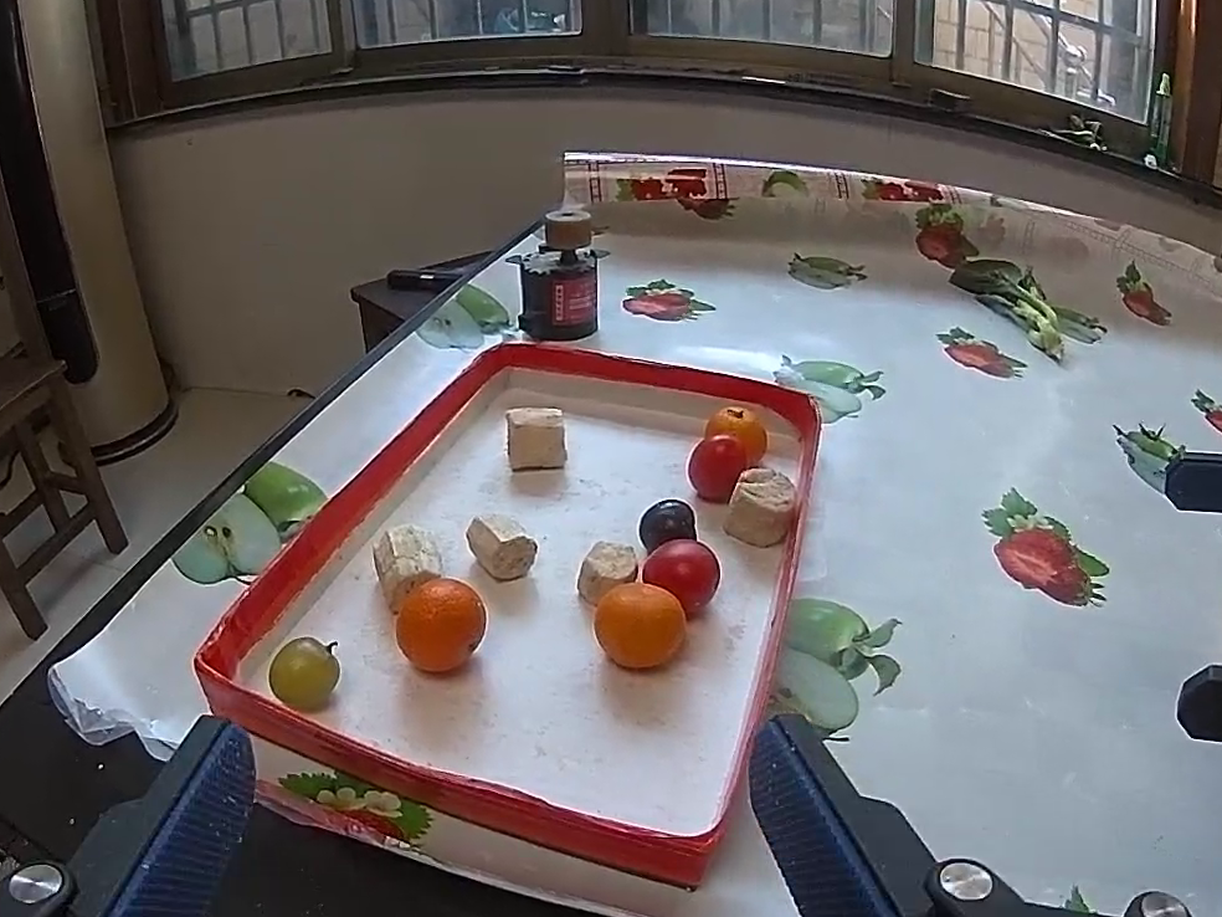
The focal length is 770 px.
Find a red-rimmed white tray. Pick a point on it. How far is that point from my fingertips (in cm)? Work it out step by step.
Where the fingertips would meet: at (497, 719), depth ≈ 13.1 cm
Red-rimmed white tray: at (548, 744), depth ≈ 27.1 cm
Forward = object depth - fingertip depth = 27.1 - 13.1 = 14.0 cm
Right of the fingertips ≈ 1.8 cm
Down from the fingertips ≈ 4.7 cm
Distance = √(forward² + right² + down²) = √(14.0² + 1.8² + 4.7²) = 14.9 cm
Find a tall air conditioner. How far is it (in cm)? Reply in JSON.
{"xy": [16, 15], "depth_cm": 123.4}
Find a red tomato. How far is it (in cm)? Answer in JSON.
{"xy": [678, 564], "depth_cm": 30.9}
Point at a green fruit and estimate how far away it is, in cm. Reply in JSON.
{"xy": [306, 666], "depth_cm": 28.2}
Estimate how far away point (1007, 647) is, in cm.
28.6
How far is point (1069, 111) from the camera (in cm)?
106.9
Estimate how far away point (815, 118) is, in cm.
126.2
